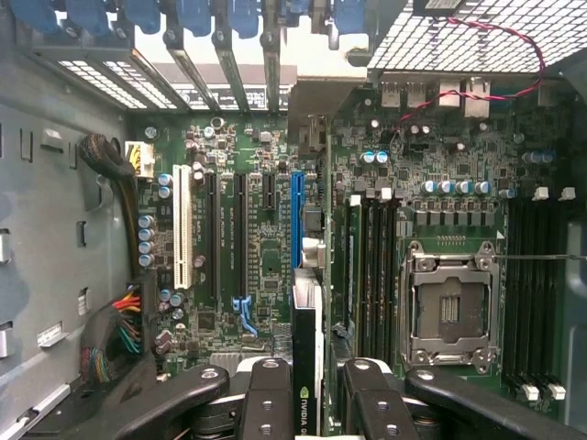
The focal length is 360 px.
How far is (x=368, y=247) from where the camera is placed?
264 millimetres

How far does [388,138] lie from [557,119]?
0.131 metres

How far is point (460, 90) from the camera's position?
240 millimetres

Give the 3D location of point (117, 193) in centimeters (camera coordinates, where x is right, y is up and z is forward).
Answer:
(-11.9, 2.1, 24.4)

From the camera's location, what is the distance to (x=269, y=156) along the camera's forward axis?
262mm

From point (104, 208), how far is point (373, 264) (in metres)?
0.187

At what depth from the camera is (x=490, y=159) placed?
0.268 meters

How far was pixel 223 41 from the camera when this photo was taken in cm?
15.0

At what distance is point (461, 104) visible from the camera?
0.240 m

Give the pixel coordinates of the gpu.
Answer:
(308,330)

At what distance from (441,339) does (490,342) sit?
0.039 m

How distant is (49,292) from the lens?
0.569 ft

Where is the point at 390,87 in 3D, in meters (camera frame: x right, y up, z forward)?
(0.067, 0.094, 0.246)

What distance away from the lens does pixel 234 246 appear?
264mm

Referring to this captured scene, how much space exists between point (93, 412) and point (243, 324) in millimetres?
105

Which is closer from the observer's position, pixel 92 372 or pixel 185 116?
pixel 92 372

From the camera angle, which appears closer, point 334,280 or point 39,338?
point 39,338

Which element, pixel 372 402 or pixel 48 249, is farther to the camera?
pixel 48 249
